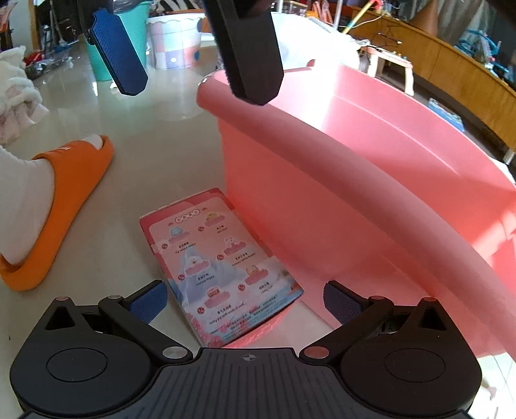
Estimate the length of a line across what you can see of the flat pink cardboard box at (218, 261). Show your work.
Physical size ≈ 6.1 cm
Edges: (170, 288), (255, 241)
Size in the image = sqrt((255 - 170)^2 + (288 - 241)^2) = 97 px
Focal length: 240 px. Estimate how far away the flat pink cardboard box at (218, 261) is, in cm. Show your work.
Distance = focal length * physical size / size in the image = 240 * 6.1 / 97 = 15.1 cm
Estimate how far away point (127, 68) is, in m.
0.111
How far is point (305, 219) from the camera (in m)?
0.148
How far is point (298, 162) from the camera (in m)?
0.106
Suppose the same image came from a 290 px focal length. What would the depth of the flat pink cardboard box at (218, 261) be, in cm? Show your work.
Distance = focal length * physical size / size in the image = 290 * 6.1 / 97 = 18.2 cm
